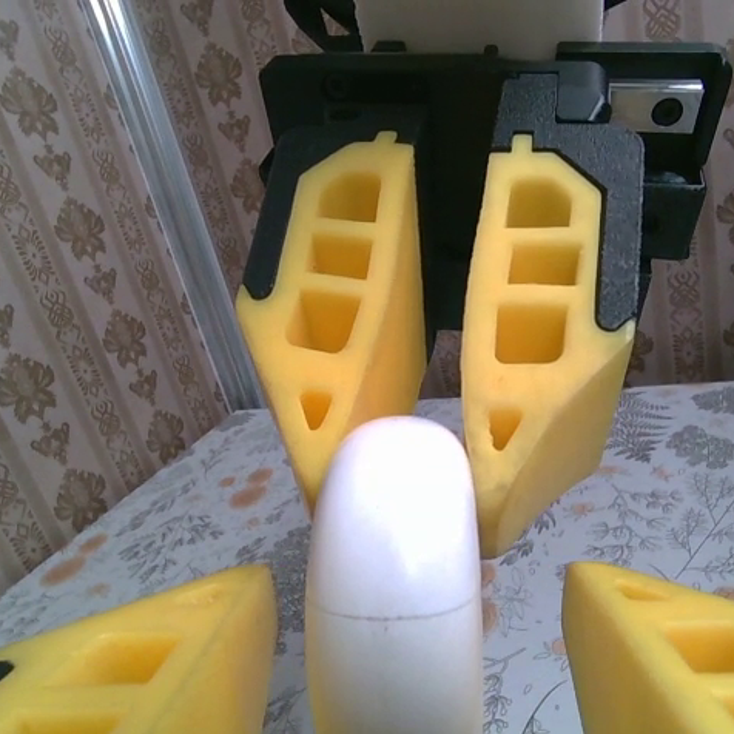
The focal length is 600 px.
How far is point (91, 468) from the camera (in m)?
0.674
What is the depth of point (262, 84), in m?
0.123
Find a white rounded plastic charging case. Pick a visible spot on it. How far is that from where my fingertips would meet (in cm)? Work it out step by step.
Where the fingertips would meet: at (419, 590), depth: about 9.4 cm
White rounded plastic charging case: at (390, 525), depth: about 6.6 cm
Forward = object depth - fingertip depth = 6.6 - 9.4 = -2.8 cm
Right of the fingertips: about -0.4 cm
Down from the fingertips: about -1.7 cm
Distance = sqrt(forward^2 + right^2 + down^2) = sqrt((-2.8)^2 + (-0.4)^2 + (-1.7)^2) = 3.3 cm
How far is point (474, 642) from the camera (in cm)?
6.7
